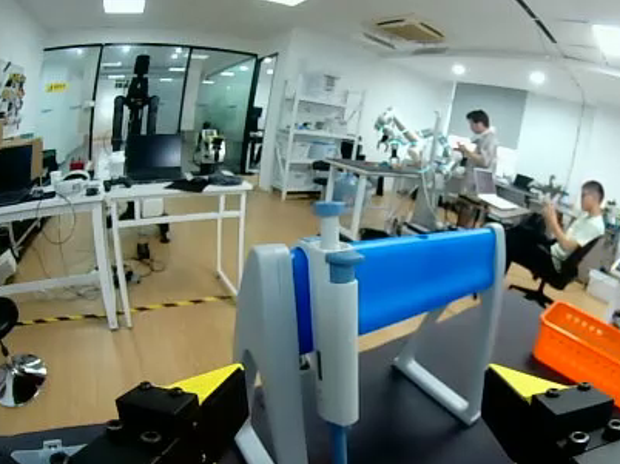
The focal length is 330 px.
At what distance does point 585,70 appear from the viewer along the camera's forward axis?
7.902 feet

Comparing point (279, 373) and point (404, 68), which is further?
point (404, 68)

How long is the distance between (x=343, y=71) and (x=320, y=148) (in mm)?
1317

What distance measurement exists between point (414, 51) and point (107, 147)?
503.3 cm

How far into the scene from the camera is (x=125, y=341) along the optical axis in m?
1.49

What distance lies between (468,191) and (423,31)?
7.655ft

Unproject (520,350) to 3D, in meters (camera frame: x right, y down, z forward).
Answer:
(0.414, 0.238, 0.525)

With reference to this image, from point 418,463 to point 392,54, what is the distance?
5400 millimetres

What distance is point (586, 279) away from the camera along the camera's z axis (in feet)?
9.15

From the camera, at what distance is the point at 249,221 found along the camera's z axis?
3.51 m

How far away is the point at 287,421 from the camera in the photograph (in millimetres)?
194

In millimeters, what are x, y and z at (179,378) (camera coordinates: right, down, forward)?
(-628, 657, 1329)

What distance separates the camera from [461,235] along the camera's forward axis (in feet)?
0.98

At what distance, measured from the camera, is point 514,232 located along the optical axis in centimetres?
220.2

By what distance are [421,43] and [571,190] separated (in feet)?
10.70

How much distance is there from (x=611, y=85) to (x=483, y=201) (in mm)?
2813

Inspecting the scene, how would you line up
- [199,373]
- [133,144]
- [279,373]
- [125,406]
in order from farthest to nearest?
[133,144] → [199,373] → [279,373] → [125,406]

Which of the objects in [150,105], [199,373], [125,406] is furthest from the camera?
[150,105]

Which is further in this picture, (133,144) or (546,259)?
(546,259)

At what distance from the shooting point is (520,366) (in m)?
0.48

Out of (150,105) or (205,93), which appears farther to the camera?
(205,93)

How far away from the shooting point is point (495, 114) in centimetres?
503.4

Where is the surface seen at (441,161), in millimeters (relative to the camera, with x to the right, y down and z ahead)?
(1376, -772, 3225)
